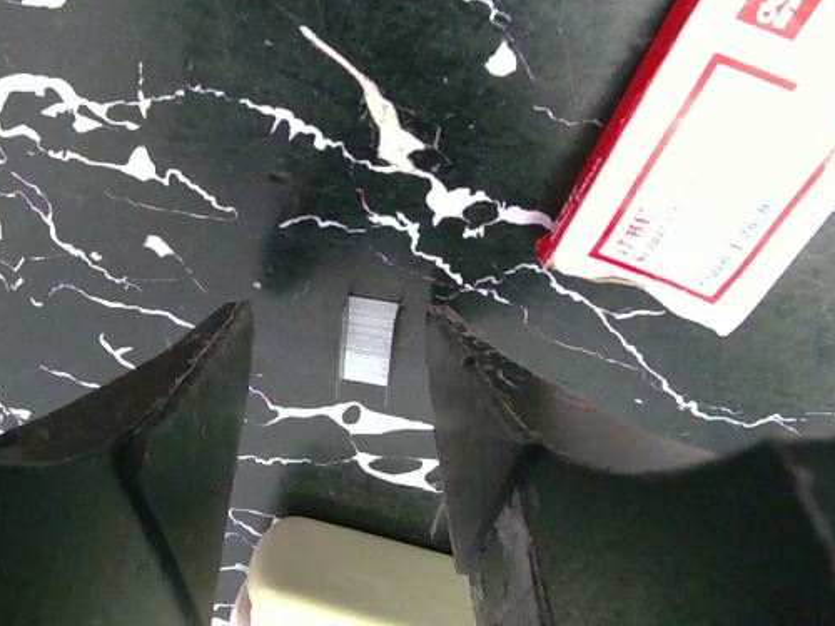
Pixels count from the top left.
**What's the distance from the claw tips to the box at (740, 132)?
[A] 87 millimetres
[B] 42 millimetres
[C] 180 millimetres
[D] 21 millimetres**
[A]

